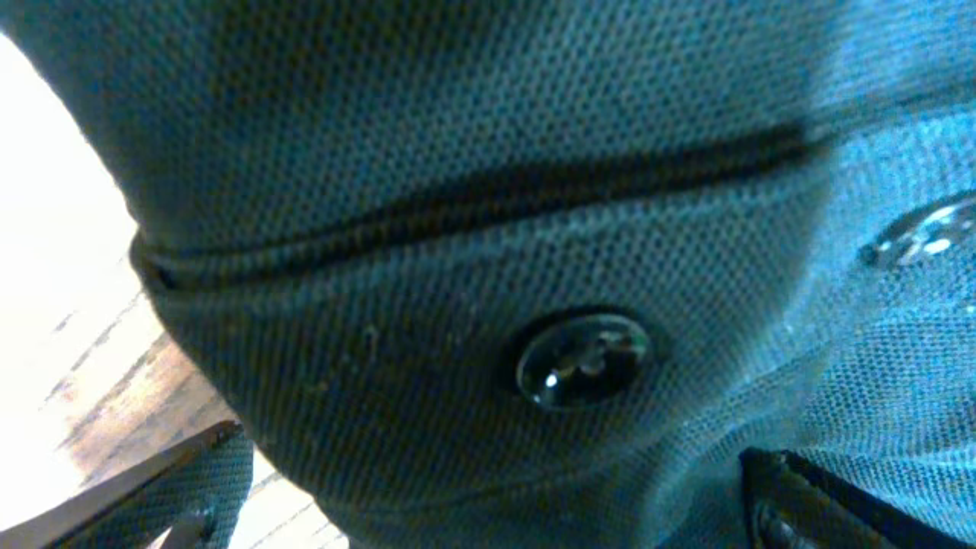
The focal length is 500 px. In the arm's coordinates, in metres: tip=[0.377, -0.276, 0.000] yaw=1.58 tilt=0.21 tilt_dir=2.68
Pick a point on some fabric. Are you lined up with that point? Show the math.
Fabric: at (529, 162)
Going straight down, the gripper lands at: (484, 451)
Gap right in the image: about 0.002 m
Gap up in the image: about 0.056 m
Image right, in the arm's axes = (cos(yaw), sin(yaw)) = (cos(1.58), sin(1.58)) = (-0.009, 1.000)
Image up, in the arm's axes = (-sin(yaw), cos(yaw)) = (-1.000, -0.009)
Move = gap right * image right + gap up * image up = 0.002 * (-0.009, 1.000) + 0.056 * (-1.000, -0.009) = (-0.056, 0.001) m
Goal = tip + move = (0.377, -0.276) + (-0.056, 0.001) = (0.321, -0.275) m
Distance to move = sqrt((-0.056)^2 + 0.001^2) = 0.056 m
Lined up (within 0.02 m)? 0.056 >= 0.02, so no
